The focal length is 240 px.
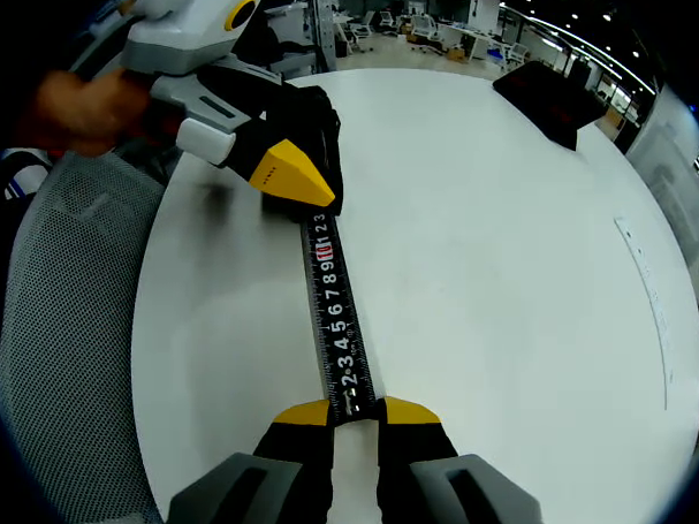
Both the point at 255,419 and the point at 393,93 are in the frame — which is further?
the point at 393,93

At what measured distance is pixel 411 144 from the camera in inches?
8.93

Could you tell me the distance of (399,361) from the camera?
0.426 feet

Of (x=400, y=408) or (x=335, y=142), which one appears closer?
(x=400, y=408)

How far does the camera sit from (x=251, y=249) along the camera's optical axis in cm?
17.6

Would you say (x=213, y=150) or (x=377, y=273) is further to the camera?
(x=377, y=273)

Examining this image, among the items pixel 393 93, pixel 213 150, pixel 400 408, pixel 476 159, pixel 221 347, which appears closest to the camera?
pixel 400 408

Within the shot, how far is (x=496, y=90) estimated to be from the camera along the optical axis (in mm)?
344

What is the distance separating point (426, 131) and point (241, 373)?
291 mm

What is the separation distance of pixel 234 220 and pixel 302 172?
3.83 inches

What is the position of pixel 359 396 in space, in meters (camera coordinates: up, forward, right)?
(-0.062, 0.100, 0.004)

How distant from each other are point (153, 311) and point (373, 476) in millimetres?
205

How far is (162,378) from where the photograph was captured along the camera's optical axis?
5.03 inches

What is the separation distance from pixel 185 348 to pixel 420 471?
0.168 metres

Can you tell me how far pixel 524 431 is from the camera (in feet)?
0.316

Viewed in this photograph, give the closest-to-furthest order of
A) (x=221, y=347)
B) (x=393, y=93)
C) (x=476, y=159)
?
(x=221, y=347) < (x=476, y=159) < (x=393, y=93)

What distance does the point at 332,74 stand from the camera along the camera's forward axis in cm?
37.8

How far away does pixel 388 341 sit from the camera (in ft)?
0.447

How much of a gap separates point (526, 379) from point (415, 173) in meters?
0.187

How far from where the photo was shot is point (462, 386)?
11.8 centimetres

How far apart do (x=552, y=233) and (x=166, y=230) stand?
0.373 m

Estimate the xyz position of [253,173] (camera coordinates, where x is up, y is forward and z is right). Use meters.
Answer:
(0.051, 0.126, -0.055)

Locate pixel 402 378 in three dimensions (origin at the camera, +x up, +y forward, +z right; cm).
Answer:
(-6.6, 12.5, 3.0)
